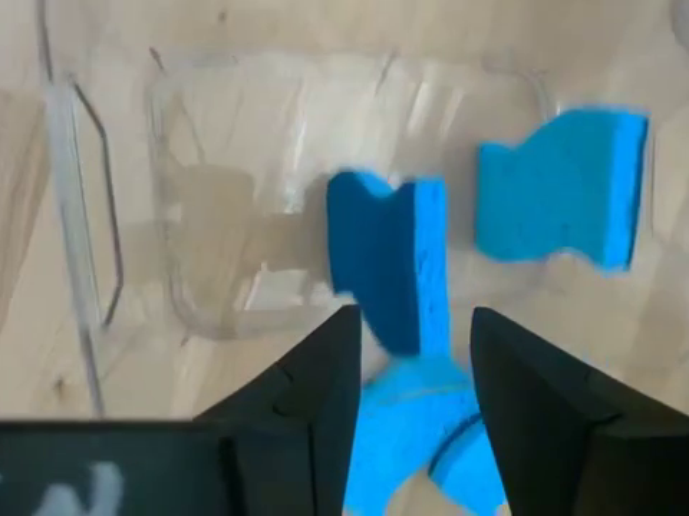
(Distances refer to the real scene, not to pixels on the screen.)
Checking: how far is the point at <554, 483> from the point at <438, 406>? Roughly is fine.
Roughly 21 cm.
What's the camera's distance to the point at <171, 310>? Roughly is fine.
Roughly 24 cm.
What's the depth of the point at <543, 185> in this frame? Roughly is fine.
Roughly 21 cm.
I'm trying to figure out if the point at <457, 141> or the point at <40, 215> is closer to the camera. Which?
The point at <40, 215>.
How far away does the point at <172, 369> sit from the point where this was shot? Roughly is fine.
Roughly 24 cm.
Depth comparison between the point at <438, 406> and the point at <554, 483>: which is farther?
The point at <438, 406>.
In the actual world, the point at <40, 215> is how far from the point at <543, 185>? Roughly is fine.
Roughly 23 cm.
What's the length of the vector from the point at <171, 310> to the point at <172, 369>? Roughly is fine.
Roughly 3 cm.
